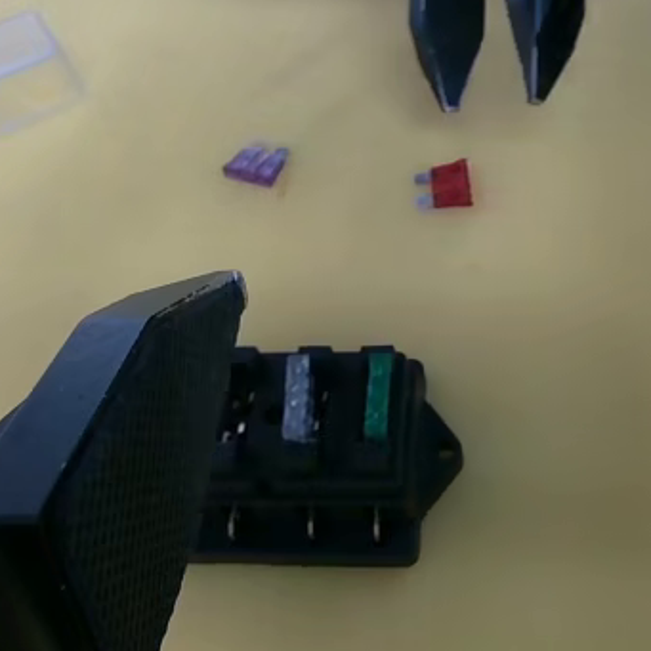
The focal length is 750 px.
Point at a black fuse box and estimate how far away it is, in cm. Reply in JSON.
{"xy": [335, 462], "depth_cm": 16.3}
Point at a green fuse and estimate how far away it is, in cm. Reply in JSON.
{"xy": [380, 361], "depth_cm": 17.3}
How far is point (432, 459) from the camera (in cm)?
18.0
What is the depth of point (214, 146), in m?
0.27
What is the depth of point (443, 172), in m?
0.24
